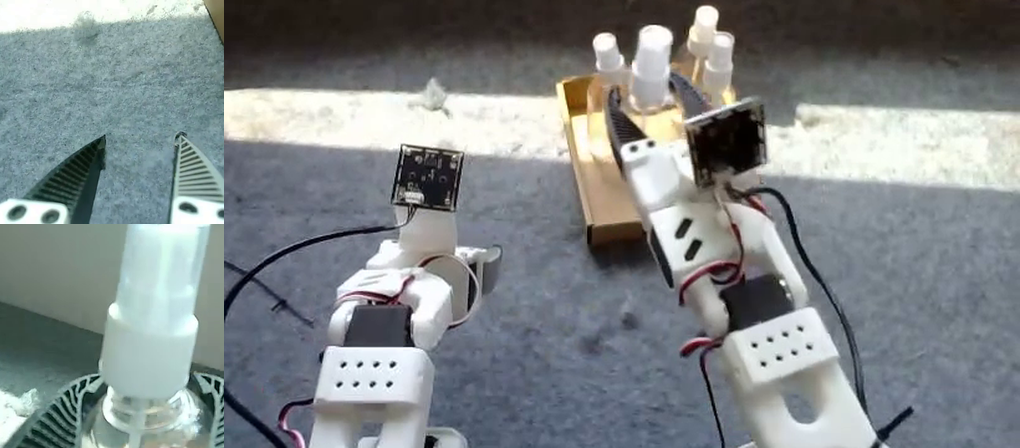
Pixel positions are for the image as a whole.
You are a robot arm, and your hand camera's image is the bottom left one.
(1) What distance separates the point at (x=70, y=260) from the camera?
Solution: 19.4 inches.
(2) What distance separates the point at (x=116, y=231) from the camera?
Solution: 17.0 inches.
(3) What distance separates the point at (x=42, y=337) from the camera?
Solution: 19.7 inches.
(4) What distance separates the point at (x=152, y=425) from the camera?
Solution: 3.6 inches.
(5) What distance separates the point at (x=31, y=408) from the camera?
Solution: 15.3 inches.
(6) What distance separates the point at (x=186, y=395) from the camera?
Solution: 3.9 inches.
